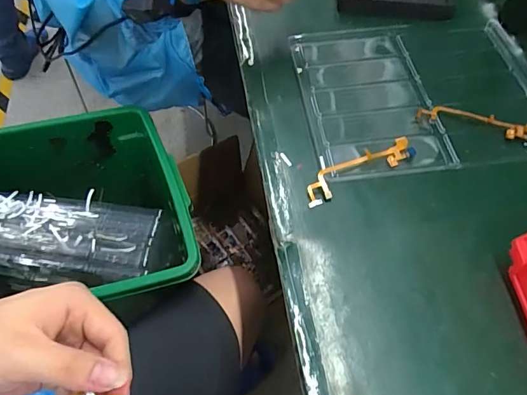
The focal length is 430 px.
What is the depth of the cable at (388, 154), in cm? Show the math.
Edges: (306, 194), (409, 142)
Actual span ≈ 11.6 cm
Apparent span = √((409 − 306)² + (194 − 142)²) = 115 px
Depth = focal length × actual span / apparent span = 430 × 11.6 / 115 = 43.4 cm
